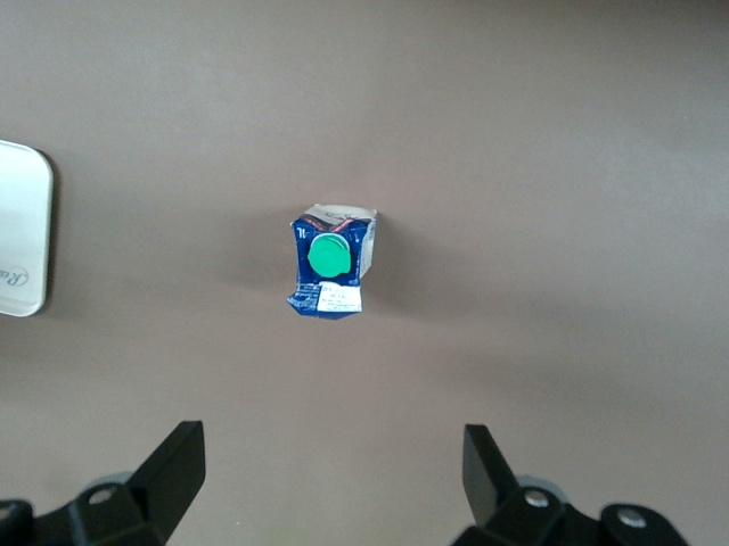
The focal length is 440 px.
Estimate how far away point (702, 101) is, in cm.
48.2
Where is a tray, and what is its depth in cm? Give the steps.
Pixel: (23, 232)
Opposite edges: (27, 147), (27, 316)
Apparent size = 316 - 147 = 169 px
Actual size ~ 21.7 cm
Distance = focal length * actual size / apparent size = 440 * 21.7 / 169 = 56.5 cm
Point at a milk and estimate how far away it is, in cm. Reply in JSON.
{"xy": [330, 264], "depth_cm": 34.1}
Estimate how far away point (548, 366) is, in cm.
55.7
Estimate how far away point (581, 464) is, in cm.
58.4
